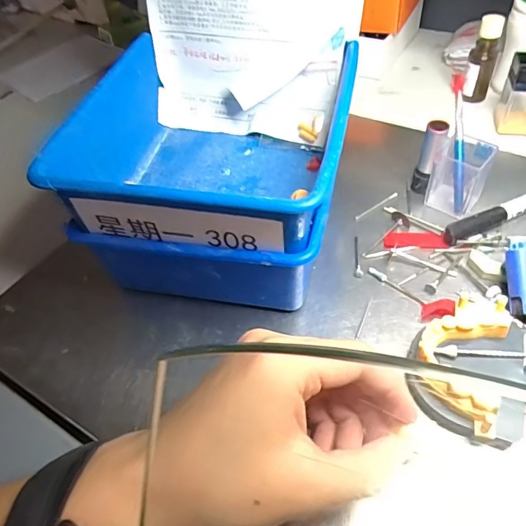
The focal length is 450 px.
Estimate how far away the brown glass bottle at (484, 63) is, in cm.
42.5
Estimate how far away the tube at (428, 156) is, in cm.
34.8
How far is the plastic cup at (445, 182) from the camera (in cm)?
34.2
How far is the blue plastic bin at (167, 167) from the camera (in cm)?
31.2
